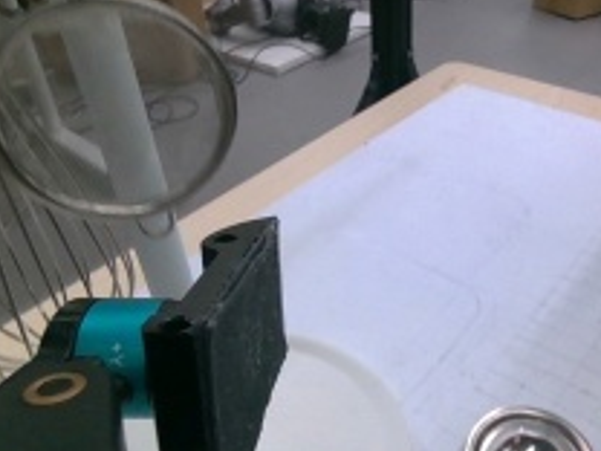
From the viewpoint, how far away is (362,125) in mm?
739

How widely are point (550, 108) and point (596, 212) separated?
215 mm

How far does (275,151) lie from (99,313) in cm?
186.4

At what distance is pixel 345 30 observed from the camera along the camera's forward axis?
99.29 inches

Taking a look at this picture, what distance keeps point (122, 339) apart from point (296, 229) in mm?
475

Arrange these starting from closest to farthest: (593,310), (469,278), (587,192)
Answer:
(593,310), (469,278), (587,192)

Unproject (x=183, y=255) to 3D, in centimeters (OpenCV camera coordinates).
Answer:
(-4.7, 1.3, 26.8)

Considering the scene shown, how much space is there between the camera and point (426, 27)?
9.045ft

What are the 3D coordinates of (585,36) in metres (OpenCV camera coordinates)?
(1.221, -0.818, 2.552)

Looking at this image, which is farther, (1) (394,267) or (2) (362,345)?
(1) (394,267)

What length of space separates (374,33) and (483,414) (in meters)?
1.34

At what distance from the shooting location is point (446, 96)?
74.8 cm

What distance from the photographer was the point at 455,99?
74.1 centimetres

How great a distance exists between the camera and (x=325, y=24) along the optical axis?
249.9 centimetres

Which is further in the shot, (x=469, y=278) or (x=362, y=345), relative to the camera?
(x=469, y=278)

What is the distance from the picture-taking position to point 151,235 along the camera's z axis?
0.829 feet

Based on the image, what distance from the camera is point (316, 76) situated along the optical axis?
2.38 meters

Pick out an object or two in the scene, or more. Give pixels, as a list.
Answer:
- round strainer [111, 105]
